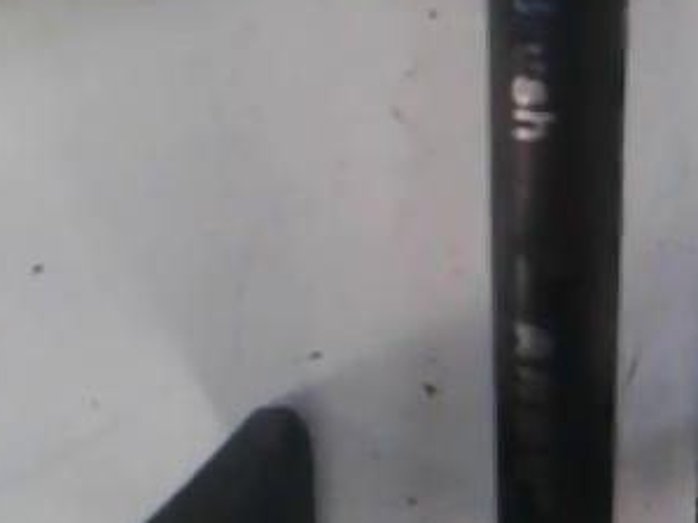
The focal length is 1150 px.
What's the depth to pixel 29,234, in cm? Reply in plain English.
Pixel 29,234 is at a depth of 11.1 cm.
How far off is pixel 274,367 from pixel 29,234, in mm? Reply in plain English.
As the crow flies, pixel 29,234 to pixel 274,367 is 26 mm.
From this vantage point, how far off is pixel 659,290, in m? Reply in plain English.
Looking through the camera, pixel 659,290 is about 0.114 m away.
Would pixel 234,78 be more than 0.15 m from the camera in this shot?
no
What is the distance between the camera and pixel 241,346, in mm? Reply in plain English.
In camera coordinates, pixel 241,346 has a depth of 116 mm.
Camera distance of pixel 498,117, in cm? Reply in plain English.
The depth of pixel 498,117 is 8.4 cm.
